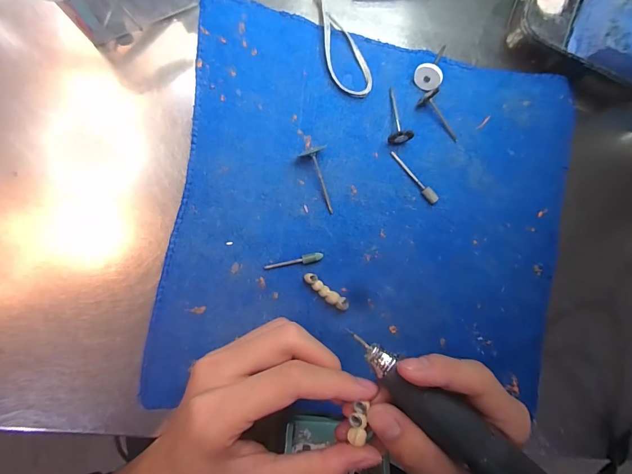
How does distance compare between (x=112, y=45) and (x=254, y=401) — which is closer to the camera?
(x=254, y=401)

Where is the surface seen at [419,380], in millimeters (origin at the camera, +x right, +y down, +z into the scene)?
(52, 72, 174)

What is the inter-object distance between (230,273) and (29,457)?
4.217 ft

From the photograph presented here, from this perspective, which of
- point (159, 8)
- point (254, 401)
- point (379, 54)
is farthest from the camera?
point (379, 54)

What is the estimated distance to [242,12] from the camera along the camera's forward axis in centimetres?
24.6

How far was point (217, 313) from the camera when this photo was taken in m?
0.24

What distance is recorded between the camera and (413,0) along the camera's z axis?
0.27m

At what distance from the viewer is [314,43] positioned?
0.25 meters

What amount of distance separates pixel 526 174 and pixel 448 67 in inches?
4.07

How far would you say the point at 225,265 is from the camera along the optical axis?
0.797 ft

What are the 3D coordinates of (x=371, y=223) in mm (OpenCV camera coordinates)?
(41, -10, 255)

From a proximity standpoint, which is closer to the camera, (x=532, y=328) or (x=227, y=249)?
(x=227, y=249)

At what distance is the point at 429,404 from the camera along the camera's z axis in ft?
0.60

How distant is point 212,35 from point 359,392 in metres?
0.25

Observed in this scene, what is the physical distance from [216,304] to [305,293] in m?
0.06

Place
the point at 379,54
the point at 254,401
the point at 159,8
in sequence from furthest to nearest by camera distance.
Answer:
1. the point at 379,54
2. the point at 159,8
3. the point at 254,401

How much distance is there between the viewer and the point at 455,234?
0.875 ft

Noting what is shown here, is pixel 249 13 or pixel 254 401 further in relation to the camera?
pixel 249 13

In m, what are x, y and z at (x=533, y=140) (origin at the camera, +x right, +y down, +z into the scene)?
(0.171, -0.076, 0.275)

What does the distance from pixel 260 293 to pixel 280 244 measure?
37 millimetres

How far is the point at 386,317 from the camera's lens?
0.850ft

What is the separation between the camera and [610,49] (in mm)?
249

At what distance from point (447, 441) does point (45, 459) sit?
136.2cm
